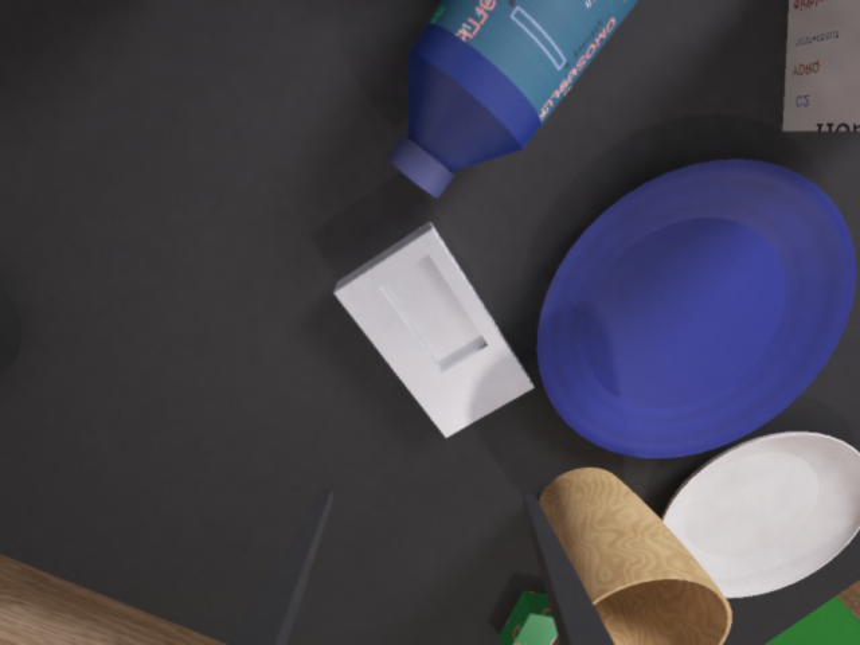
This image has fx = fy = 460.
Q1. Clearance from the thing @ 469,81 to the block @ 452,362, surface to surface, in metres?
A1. ~0.018 m

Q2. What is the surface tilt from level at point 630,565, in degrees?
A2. ~88 deg

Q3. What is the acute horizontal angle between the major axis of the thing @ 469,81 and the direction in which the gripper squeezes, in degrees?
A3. ~54 deg

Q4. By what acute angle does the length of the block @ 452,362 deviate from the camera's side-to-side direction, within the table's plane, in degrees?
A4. ~57 deg

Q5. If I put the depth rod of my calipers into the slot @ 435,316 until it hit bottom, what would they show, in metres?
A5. ~0.004 m

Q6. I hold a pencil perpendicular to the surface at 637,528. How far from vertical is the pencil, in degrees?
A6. ~83 deg

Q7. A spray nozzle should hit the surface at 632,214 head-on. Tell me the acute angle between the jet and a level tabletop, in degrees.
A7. ~67 deg

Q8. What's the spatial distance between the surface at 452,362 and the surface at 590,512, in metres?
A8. ~0.128 m

